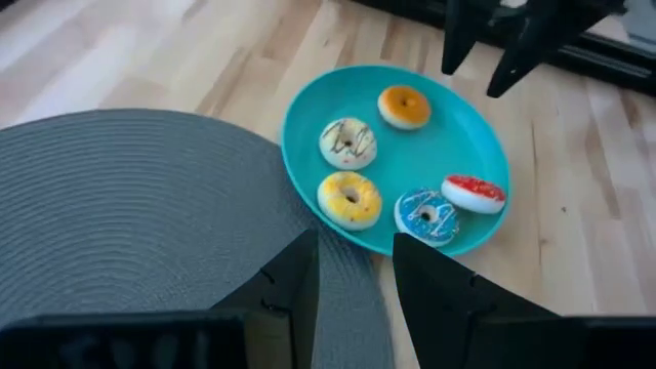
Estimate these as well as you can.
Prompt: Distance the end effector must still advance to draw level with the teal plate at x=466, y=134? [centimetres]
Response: It's 22 cm.

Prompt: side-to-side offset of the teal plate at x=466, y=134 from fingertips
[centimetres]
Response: Looks like 12 cm right.

